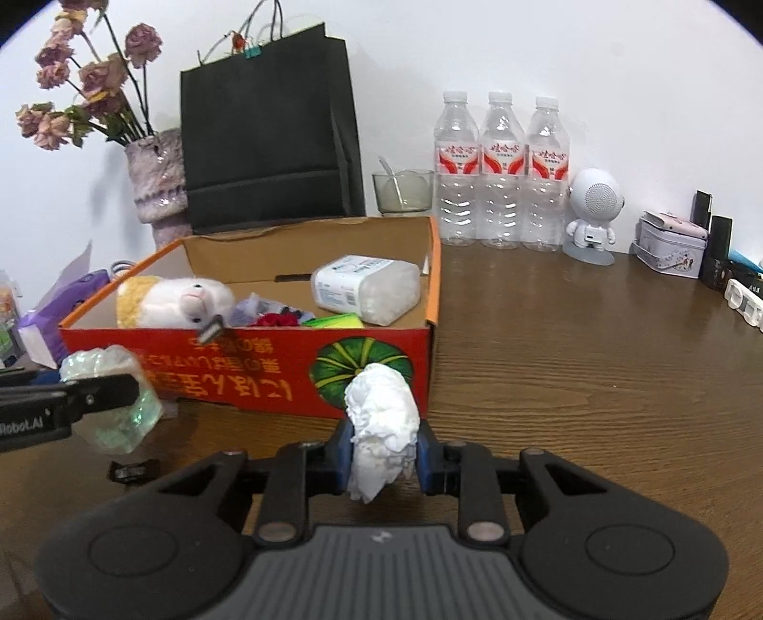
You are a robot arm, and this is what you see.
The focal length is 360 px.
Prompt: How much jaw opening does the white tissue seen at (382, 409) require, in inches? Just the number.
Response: 0.9

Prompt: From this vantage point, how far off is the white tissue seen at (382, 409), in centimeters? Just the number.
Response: 12.4

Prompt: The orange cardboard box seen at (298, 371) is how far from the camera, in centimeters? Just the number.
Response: 19.8

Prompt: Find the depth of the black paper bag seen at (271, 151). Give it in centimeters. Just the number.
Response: 39.6

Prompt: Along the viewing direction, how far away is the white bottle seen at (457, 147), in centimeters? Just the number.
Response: 40.2

